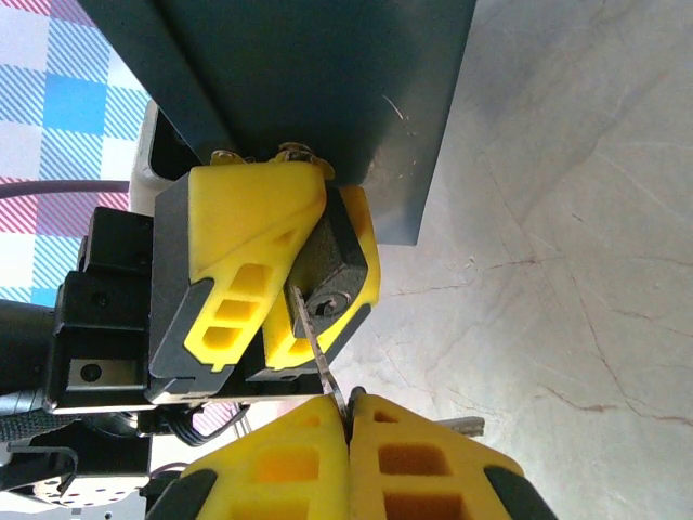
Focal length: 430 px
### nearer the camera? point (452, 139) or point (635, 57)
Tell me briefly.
Comparing point (452, 139) and point (635, 57), the smaller distance from the camera belongs to point (635, 57).

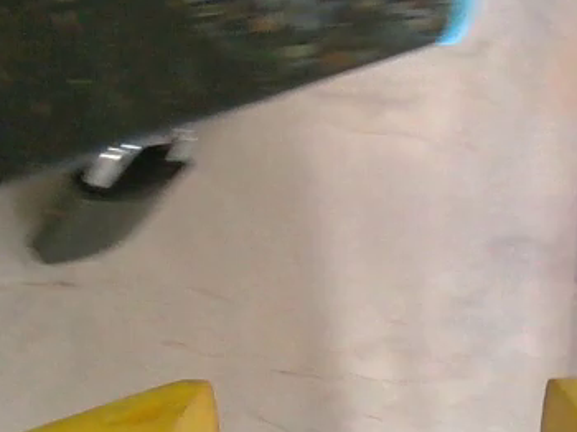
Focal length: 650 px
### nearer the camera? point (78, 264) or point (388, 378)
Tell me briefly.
Comparing point (78, 264) and point (388, 378), the smaller distance from the camera belongs to point (78, 264).

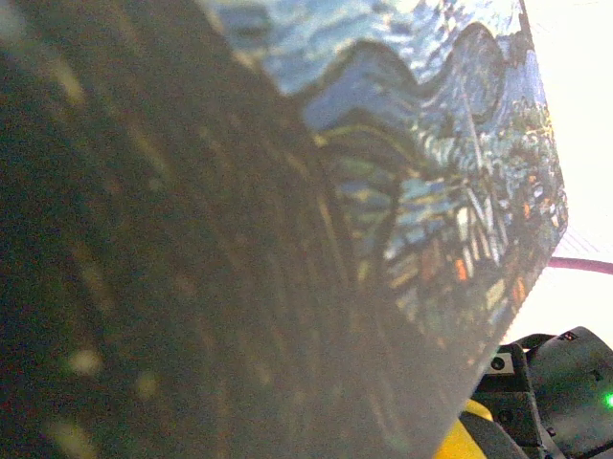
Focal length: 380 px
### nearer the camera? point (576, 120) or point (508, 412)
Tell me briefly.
Comparing point (576, 120) and point (508, 412), the smaller distance from the camera belongs to point (508, 412).

